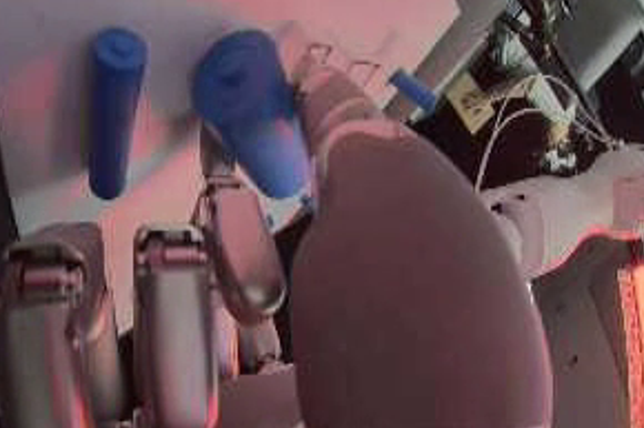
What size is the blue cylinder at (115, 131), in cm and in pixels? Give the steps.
Physical size: about 4.6 cm
Edge pixels: (114, 196), (119, 30)
Size in the image = sqrt((119 - 114)^2 + (196 - 30)^2) = 166 px
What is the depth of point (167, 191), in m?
0.152
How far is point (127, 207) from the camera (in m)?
0.135
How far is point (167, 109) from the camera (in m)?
0.110
